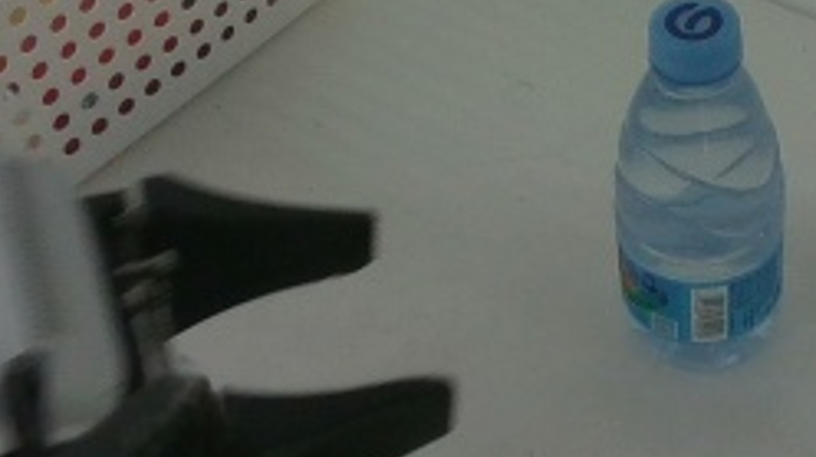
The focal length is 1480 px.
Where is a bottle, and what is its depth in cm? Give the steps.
Location: (699, 172)
Endpoints: (616, 180), (781, 180)
Span in pixels = 781 - 616 = 165 px
True span ≈ 5.9 cm
Distance from the camera = focal length · true span / span in pixels = 1480 · 5.9 / 165 = 52.9 cm
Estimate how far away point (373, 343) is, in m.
0.61
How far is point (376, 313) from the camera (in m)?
0.62
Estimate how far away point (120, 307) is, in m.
0.38
